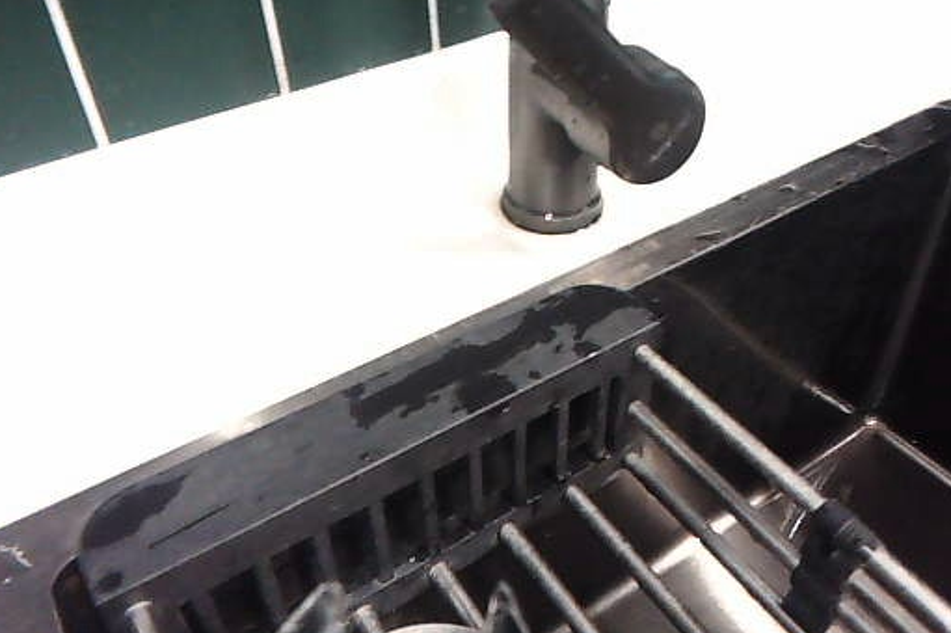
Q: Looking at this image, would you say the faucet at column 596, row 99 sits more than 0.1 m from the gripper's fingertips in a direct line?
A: Yes.
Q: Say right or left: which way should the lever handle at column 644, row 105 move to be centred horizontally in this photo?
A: Left.
